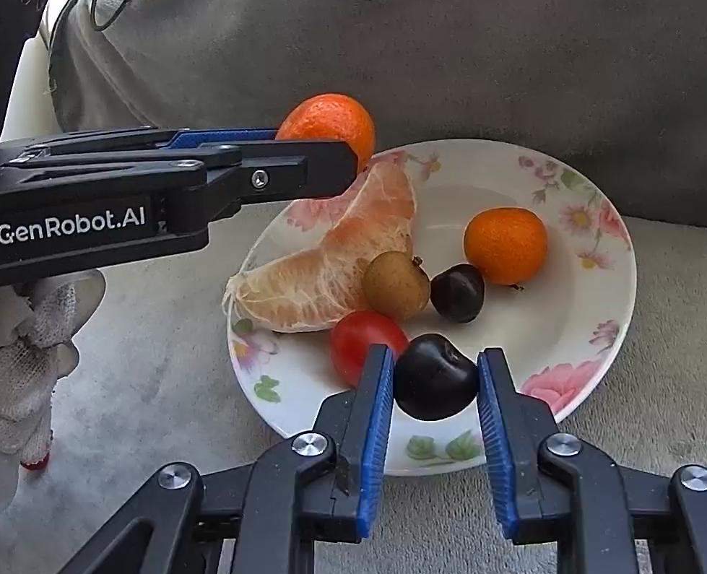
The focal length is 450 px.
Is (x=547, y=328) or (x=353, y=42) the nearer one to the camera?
(x=547, y=328)

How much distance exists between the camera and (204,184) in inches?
3.55

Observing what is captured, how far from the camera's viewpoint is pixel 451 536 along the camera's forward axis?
0.138 meters

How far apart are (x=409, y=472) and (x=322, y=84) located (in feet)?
0.645

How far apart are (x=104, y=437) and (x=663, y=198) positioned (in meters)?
0.328

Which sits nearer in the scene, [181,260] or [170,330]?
[170,330]

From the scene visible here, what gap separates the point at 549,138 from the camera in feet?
0.646

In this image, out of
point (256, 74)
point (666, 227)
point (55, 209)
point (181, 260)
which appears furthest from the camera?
point (181, 260)

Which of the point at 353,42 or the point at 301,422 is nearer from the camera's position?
the point at 301,422

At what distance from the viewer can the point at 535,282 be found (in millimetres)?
182

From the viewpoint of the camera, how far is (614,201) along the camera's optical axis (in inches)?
7.91

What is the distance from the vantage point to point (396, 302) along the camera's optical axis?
17.6 centimetres

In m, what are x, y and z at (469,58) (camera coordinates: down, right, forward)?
(-0.107, 0.052, 0.183)

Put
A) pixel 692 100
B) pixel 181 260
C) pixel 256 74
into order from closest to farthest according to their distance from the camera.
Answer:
pixel 692 100
pixel 256 74
pixel 181 260

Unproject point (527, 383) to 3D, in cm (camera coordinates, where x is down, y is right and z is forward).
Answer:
(3.5, 6.0, 14.7)

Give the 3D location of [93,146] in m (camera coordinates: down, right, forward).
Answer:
(-0.046, -0.095, 0.134)

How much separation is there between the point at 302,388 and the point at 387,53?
161 millimetres

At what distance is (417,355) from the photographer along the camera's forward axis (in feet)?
0.377

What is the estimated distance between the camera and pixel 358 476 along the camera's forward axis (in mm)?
73

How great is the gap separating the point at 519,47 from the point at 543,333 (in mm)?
125

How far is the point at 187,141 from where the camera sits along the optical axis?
153 millimetres

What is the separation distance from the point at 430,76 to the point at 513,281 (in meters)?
0.109

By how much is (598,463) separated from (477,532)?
0.091 meters
